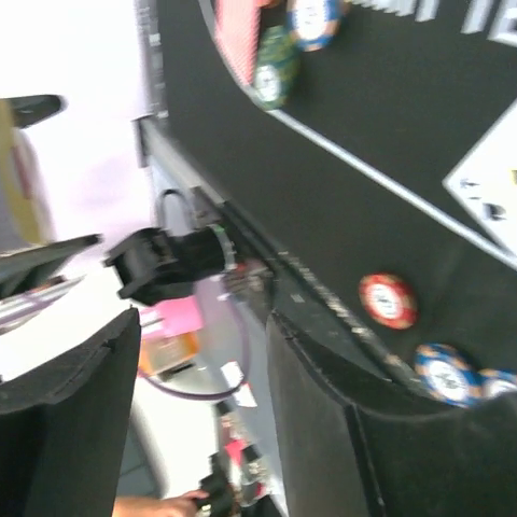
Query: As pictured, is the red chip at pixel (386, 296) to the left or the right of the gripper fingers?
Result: right
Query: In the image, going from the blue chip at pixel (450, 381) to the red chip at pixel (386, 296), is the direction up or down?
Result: up
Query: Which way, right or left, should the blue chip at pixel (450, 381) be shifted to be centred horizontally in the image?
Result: left
